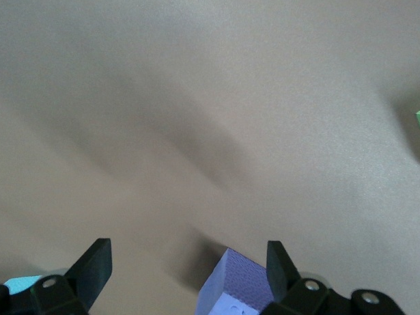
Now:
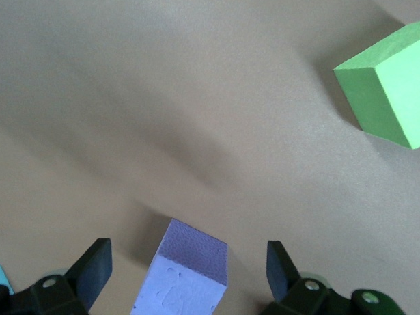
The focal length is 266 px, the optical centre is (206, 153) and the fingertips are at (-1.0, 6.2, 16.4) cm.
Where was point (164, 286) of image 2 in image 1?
out of view
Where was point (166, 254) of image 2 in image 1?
[231, 291]
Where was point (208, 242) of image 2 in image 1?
[264, 276]
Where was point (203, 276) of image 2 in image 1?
out of view
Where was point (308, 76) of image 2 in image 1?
[386, 117]
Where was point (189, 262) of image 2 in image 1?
[252, 300]
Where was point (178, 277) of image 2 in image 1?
out of view
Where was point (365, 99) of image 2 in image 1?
out of view
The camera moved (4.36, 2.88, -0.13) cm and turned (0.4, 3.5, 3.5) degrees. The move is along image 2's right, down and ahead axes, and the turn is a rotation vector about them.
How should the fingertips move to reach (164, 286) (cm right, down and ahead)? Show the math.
In image 1: out of view, so can't triangulate
Depth by eye ≈ 20.3 cm
Right of the camera ≈ -3.2 cm
Down from the camera ≈ 10.3 cm
Offset = (right, down, depth) − fingertips = (-3.2, 10.3, 20.3) − (-1.0, 6.2, 16.4) = (-2.2, 4.1, 3.9) cm
If I closed now, would that point be between the fingertips? no
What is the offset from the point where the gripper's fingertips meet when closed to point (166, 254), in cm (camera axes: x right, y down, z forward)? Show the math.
In image 1: (231, 291)
Lens distortion: small
Corrected for the turn = (231, 291) rotated by (-0.4, -3.5, -3.5) degrees = (223, 291)
Disparity in x = 223 − 166 = 57 px
Pixels from centre = 223 − 206 = 17 px
Depth = (focal length × move right − pixels from centre × move ahead) ÷ disparity = (266 × 4.36 − 17 × (-0.13)) ÷ 57 = (1159.76 − (-2.21)) ÷ 57 = 1161.97 ÷ 57 = 20.4 cm
Right of the camera = (x − centre x) × depth ÷ focal length = (166 − 206) × 20.4 ÷ 266 = -3.1 cm
Down from the camera = (y − centre y) × depth ÷ focal length = (254 − 153) × 20.4 ÷ 266 = 7.7 cm
Offset = (right, down, depth) − fingertips = (-3.1, 7.7, 20.4) − (-1.0, 6.2, 16.4) = (-2.1, 1.5, 4.0) cm
If I closed now, would that point be between the fingertips? no
